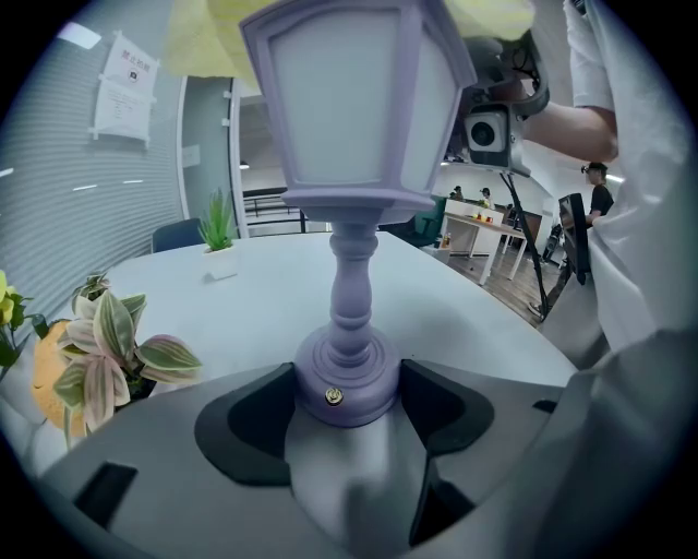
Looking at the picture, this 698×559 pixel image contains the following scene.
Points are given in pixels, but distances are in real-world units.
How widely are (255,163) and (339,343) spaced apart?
3.344 meters

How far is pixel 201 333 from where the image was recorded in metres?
0.126

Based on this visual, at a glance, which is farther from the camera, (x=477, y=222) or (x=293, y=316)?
(x=477, y=222)

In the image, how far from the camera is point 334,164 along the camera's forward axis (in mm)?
38

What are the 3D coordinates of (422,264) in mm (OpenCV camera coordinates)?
(145, -29, 302)

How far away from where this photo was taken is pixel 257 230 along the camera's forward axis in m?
2.204

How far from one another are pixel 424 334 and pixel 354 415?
10.6 centimetres

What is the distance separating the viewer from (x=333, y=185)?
4.0cm

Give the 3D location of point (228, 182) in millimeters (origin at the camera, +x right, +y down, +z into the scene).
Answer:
(-1312, -1068, 1412)

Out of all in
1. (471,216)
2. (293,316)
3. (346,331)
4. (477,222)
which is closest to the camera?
(346,331)

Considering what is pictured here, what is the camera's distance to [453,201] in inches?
80.80

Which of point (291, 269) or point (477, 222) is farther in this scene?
point (477, 222)

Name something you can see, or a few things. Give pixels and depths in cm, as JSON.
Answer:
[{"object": "lamp", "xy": [352, 164], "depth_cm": 3.7}]

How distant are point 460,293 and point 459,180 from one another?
162.51 inches

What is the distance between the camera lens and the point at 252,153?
2139 millimetres

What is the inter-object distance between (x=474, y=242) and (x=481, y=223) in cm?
119.6

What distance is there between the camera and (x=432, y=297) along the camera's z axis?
204 mm

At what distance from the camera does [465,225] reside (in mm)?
2474
